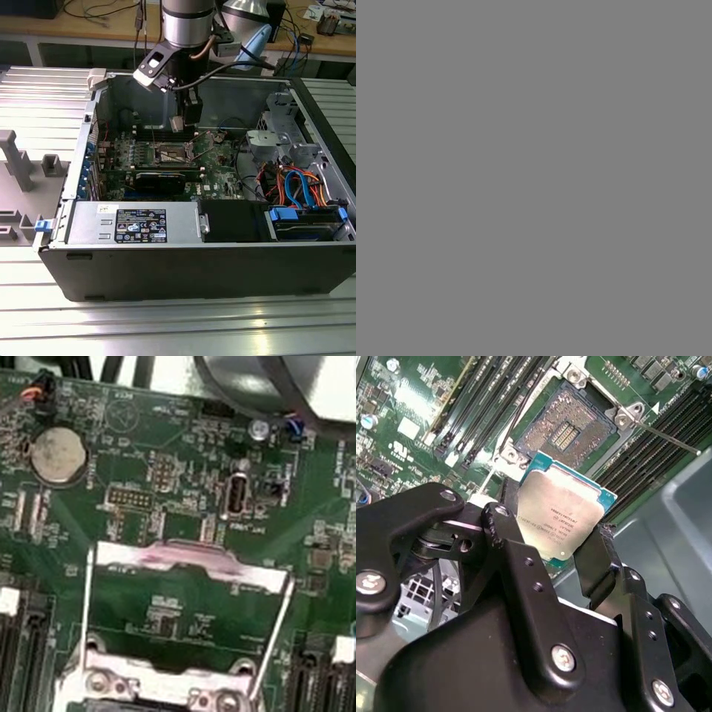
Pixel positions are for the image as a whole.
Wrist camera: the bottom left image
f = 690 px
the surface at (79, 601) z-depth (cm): 25.0
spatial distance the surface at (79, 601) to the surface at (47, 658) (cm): 2.4
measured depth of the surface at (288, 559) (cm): 25.4
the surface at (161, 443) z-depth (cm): 25.5
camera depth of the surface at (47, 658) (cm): 24.7
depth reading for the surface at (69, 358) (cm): 26.5
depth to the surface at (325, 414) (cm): 27.2
